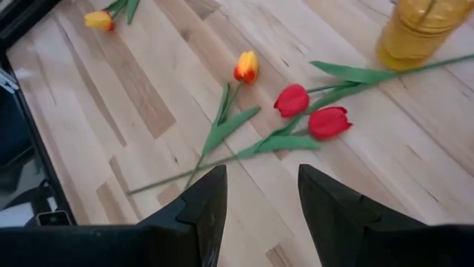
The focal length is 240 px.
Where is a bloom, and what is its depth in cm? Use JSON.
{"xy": [328, 123], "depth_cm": 28.6}
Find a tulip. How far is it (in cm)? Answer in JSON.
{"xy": [98, 19], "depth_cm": 42.5}
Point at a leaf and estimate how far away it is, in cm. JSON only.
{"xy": [349, 73], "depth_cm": 30.3}
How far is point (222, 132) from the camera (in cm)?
33.9
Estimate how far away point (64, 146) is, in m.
0.430
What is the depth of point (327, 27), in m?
0.338
